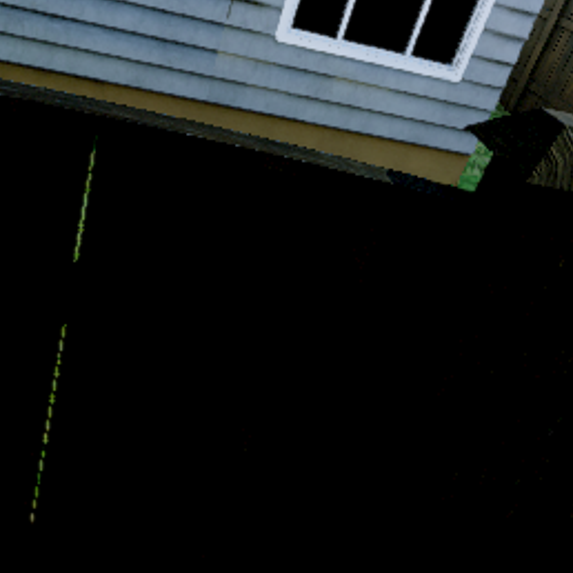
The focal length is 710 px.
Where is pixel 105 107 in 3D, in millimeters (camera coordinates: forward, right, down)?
(1525, -405, -394)

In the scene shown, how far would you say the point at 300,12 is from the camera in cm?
674

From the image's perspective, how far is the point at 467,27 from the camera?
7.18m

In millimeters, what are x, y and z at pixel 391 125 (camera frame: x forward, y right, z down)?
(7561, 1052, -1692)

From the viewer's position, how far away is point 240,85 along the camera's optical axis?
6.95 m

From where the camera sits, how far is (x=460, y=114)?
767cm

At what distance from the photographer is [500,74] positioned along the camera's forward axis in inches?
296

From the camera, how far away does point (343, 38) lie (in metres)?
6.98

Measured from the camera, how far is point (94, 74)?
21.5 feet

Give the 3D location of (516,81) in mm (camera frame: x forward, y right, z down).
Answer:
(12439, 3795, -3489)

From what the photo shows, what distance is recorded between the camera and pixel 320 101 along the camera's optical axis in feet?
23.7

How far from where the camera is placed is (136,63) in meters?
6.60
